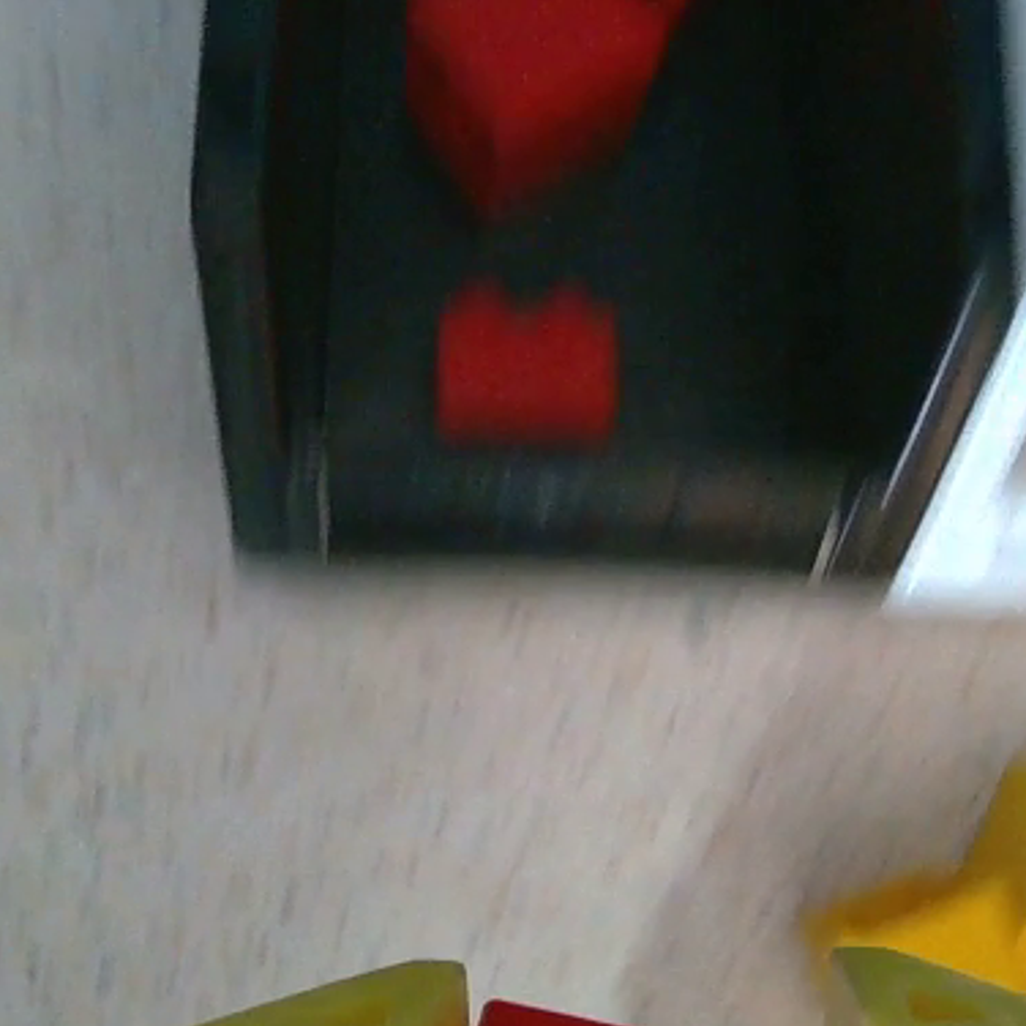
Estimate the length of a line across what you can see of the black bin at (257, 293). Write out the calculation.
Actual size: about 12.0 cm
Opposite edges: (200, 278), (1021, 278)
Apparent size = 1021 - 200 = 821 px
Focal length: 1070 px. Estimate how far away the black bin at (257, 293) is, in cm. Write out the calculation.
Depth = focal length * actual size / apparent size = 1070 * 12.0 / 821 = 15.6 cm
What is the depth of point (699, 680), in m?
0.225
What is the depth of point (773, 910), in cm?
22.2
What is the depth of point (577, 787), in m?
0.217
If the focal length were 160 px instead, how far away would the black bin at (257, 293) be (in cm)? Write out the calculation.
Depth = focal length * actual size / apparent size = 160 * 12.0 / 821 = 2.3 cm
